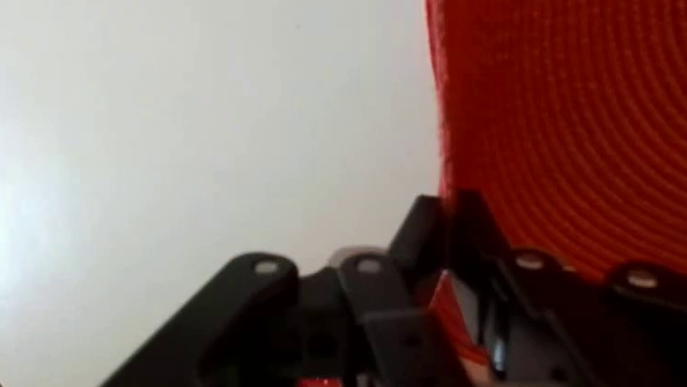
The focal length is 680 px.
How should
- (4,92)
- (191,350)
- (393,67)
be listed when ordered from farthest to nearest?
(4,92) → (393,67) → (191,350)

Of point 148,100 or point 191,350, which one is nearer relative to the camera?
point 191,350

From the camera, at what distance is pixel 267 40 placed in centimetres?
28.3

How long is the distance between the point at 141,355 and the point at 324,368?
0.035 meters

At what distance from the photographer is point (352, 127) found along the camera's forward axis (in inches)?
11.42

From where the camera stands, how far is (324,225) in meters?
0.320

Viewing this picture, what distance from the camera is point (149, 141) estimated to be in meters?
0.329

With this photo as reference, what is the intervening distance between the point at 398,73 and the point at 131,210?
168 millimetres

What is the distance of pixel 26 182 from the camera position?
0.372 metres

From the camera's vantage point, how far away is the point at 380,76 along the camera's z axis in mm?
275

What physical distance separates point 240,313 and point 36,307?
14.10 inches

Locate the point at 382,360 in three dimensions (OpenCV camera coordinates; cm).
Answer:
(0.5, 2.3, 9.6)

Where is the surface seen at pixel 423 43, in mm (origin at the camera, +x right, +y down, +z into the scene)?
(31, -59, 264)

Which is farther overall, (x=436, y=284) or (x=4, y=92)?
(x=4, y=92)

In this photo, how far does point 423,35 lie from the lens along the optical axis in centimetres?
26.2

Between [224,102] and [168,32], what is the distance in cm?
3.9

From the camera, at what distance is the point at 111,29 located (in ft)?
1.004

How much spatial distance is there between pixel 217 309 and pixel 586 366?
2.23 inches

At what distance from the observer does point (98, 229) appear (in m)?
0.369

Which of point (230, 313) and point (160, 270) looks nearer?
point (230, 313)

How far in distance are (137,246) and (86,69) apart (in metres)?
0.100

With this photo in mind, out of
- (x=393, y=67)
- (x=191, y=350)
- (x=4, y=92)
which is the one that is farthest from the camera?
(x=4, y=92)

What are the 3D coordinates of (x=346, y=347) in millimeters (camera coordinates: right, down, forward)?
(0, 27, 120)
